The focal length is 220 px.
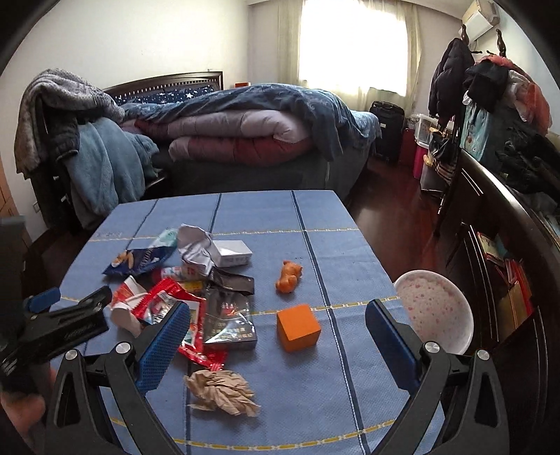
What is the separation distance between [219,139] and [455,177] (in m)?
1.305

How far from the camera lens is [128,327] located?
7.60 inches

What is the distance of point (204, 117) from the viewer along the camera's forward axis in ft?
1.997

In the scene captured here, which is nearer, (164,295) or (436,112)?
(164,295)

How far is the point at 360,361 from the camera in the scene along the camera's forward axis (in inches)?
7.67

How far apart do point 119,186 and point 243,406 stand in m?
0.721

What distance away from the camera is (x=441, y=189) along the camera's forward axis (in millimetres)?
1486

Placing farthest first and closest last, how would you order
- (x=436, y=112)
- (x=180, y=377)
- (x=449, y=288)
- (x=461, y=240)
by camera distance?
(x=436, y=112), (x=461, y=240), (x=449, y=288), (x=180, y=377)

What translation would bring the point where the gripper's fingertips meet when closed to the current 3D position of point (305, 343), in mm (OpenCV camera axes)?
(29, 68, 71)

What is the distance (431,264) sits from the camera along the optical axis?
3.276 feet

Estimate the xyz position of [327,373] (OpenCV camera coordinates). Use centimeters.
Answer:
(5.3, 13.7, 18.7)

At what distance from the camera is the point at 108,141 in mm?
501

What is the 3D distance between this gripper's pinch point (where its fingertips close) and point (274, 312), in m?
0.128

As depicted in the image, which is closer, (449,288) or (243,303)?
(243,303)

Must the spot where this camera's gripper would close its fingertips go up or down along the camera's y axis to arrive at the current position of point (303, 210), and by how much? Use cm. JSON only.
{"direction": "up", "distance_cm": 9.7}

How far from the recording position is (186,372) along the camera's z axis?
0.597ft

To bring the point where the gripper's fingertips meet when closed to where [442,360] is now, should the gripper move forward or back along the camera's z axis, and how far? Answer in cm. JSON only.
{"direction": "back", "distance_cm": 7.7}

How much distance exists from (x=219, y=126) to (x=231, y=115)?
0.189 ft

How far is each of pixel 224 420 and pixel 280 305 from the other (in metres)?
0.152

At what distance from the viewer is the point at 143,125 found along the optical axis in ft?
2.662

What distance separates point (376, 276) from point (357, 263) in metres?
0.036

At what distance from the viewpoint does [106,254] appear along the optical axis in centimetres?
31.6

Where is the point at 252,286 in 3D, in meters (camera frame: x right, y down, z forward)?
(-0.029, 0.054, 0.249)

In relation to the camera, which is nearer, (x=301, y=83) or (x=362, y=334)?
(x=362, y=334)

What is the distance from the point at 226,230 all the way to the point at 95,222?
0.538m

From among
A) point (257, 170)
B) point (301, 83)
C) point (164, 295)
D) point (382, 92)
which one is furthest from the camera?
point (301, 83)

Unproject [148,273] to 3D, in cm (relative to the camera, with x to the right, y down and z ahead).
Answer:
(-19.5, 5.0, 28.4)
